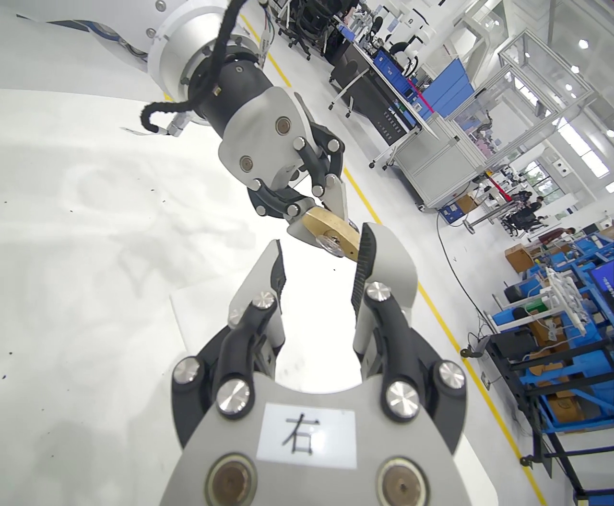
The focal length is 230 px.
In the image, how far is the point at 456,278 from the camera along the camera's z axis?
8.928ft

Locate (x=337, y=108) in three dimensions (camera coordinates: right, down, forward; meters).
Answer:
(0.448, -2.074, 3.461)

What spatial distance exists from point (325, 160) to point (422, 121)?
3124 millimetres

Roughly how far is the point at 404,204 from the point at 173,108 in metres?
3.147

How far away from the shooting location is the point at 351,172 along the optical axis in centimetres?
257.4

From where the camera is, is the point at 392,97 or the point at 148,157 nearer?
the point at 148,157

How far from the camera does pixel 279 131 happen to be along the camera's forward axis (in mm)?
158

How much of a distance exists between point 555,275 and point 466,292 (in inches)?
36.68

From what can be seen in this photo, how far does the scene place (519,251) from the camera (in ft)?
16.561

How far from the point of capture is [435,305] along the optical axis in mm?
2129

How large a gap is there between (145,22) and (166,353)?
297mm

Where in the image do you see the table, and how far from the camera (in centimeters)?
(72, 240), 24.0 centimeters

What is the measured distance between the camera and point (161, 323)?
0.251 metres

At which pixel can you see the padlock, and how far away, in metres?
[330, 227], 0.163 metres

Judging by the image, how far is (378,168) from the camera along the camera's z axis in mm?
3093

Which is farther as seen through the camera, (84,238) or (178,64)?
(84,238)

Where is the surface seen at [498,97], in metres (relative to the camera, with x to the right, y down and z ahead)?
(2.269, -1.761, 2.571)

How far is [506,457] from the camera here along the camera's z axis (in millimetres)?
1546

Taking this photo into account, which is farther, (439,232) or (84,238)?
(439,232)
